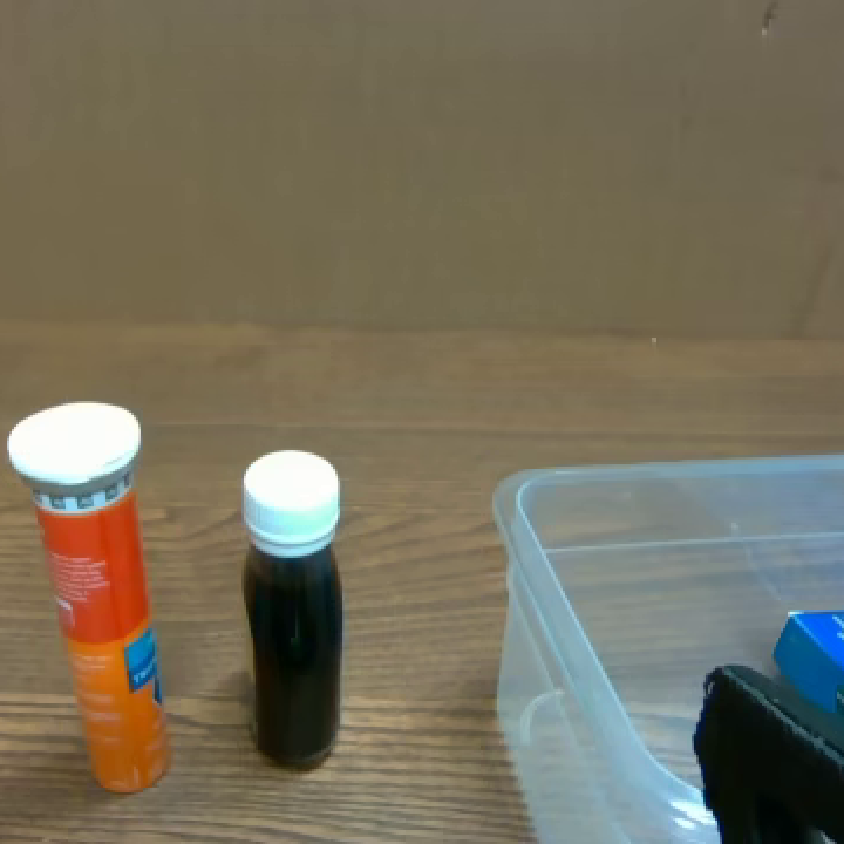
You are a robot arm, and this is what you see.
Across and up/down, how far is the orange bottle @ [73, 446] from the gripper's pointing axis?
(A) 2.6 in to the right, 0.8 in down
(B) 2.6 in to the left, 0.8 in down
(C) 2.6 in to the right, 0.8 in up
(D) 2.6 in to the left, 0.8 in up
(B) 2.6 in to the left, 0.8 in down
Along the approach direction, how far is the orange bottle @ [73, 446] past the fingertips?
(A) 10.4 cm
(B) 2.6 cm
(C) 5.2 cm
(A) 10.4 cm
